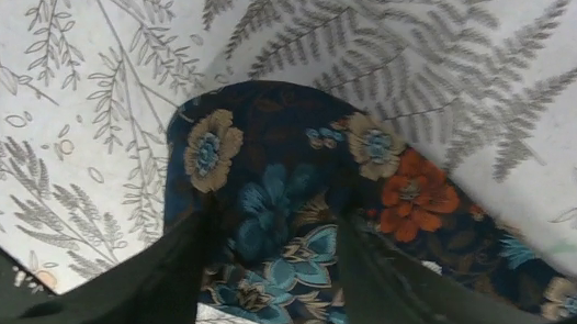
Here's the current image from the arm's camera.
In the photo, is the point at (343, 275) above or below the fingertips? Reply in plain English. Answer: In the photo, the point at (343, 275) is below the fingertips.
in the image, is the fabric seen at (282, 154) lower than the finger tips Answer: No.
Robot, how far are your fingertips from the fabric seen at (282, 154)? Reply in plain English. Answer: Straight-line range from the fingertips to the fabric seen at (282, 154): 2.2cm.
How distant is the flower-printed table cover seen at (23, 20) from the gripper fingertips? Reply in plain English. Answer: The flower-printed table cover seen at (23, 20) sits 12.7cm from the gripper's fingertips.
